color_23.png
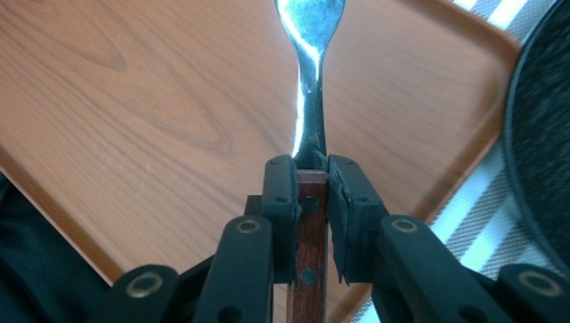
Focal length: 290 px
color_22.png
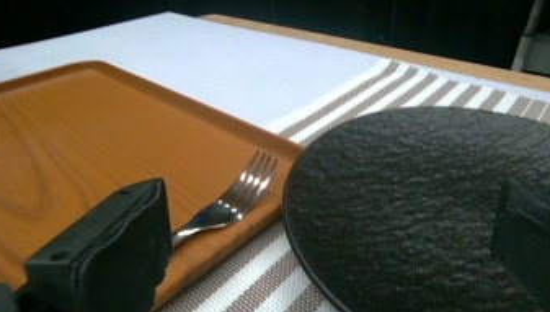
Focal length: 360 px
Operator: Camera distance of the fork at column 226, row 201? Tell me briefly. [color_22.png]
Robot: 22.1 centimetres.
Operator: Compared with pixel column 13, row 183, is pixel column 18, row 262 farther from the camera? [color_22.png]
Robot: no
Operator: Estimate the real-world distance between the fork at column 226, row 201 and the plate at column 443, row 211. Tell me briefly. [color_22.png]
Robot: About 12.7 centimetres apart.
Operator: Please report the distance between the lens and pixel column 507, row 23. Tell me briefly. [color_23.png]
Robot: About 16.8 centimetres.
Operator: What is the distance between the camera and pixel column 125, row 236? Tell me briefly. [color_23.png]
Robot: 20.8 centimetres from the camera.
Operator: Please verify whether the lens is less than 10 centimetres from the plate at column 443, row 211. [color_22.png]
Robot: no
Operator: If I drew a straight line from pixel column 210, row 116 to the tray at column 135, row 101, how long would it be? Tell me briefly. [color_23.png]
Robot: Roughly 6.2 centimetres.
